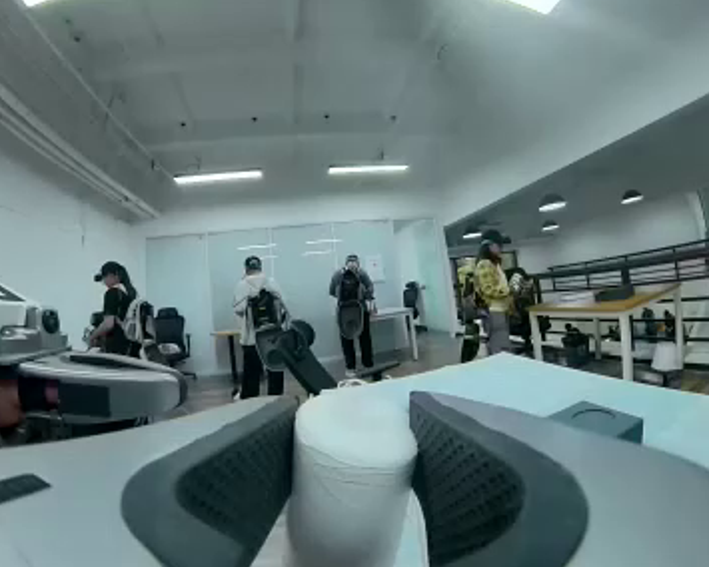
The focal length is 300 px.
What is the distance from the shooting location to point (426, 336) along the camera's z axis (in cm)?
573.3

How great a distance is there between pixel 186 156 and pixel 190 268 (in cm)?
188.9

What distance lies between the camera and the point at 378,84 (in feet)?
11.53

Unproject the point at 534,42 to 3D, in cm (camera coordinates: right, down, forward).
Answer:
(210.2, -272.2, 252.2)

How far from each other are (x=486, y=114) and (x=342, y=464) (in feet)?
16.20

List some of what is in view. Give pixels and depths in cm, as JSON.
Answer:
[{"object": "small white cylinder", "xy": [344, 512], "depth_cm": 8.5}]

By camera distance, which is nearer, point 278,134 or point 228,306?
point 278,134

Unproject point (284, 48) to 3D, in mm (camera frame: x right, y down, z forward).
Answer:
(-794, -2595, 2729)

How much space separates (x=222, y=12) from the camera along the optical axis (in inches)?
83.02

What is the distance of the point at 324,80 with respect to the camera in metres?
3.34

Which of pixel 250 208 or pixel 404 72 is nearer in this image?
pixel 404 72

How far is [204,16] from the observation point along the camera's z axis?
2107 mm

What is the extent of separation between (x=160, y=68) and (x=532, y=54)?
4.43 metres

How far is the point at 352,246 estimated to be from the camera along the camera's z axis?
5.37 meters

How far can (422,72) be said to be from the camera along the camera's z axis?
330.7 cm

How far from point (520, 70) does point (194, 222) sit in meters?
5.54

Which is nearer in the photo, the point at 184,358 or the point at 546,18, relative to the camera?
the point at 546,18

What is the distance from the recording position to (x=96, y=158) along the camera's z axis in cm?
308.3
